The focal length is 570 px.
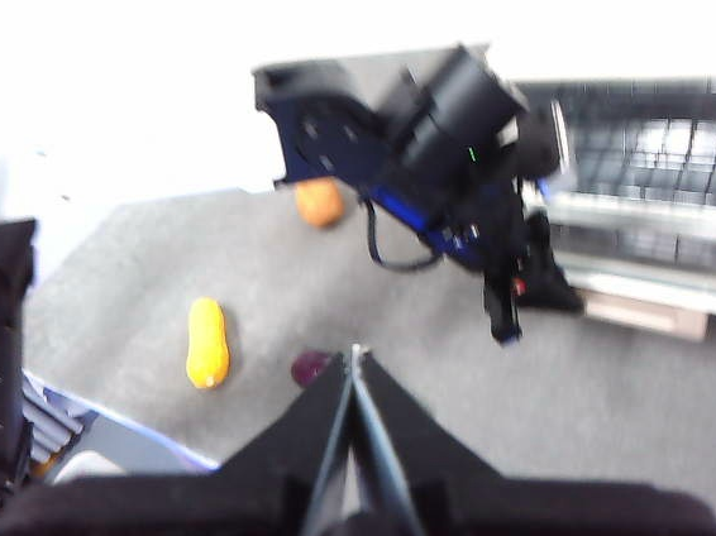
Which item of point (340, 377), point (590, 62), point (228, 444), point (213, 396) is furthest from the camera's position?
point (213, 396)

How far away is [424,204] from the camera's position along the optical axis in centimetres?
37.6

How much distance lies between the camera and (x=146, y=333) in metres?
0.750

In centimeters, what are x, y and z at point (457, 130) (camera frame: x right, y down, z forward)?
(5.9, -8.2, 33.7)

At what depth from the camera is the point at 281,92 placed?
12.60 inches

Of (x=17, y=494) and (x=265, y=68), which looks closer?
(x=265, y=68)

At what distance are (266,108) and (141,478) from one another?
289 mm

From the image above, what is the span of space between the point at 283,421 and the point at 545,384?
45.9 cm

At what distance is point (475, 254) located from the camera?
1.339 feet

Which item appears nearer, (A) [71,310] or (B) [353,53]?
(A) [71,310]

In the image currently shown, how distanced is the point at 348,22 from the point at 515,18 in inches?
22.31

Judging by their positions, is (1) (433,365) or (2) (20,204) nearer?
(2) (20,204)

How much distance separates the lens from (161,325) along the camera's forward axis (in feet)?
2.459

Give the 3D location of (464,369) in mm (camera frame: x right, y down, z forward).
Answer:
(102, 98, 549)

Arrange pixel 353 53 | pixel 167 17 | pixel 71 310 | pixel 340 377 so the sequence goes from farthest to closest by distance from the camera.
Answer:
pixel 167 17 → pixel 353 53 → pixel 71 310 → pixel 340 377

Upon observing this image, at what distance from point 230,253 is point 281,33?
0.550 metres

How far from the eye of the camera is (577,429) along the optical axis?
0.476 metres

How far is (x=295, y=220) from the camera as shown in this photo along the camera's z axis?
794mm

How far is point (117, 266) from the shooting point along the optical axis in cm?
87.5

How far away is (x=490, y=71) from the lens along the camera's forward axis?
32.5 centimetres

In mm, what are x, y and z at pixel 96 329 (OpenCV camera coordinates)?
(-359, 84, 791)

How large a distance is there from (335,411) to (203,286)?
703mm

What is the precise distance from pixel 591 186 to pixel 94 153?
1.442 ft
